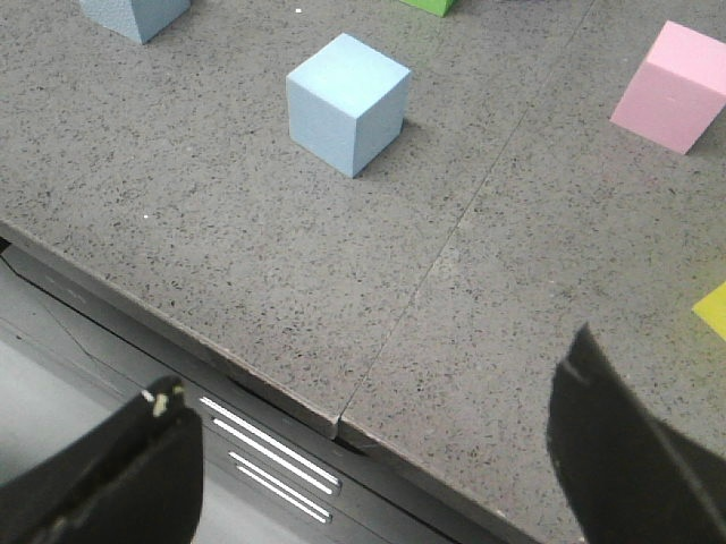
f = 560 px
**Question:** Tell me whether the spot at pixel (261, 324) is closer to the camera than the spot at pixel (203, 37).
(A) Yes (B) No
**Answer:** A

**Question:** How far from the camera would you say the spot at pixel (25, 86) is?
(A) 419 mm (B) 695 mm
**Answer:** A

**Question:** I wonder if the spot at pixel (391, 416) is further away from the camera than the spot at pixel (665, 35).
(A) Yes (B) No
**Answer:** B

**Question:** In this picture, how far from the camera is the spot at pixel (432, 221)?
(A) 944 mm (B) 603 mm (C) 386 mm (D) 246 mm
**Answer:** C

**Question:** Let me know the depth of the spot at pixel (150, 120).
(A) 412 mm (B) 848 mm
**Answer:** A

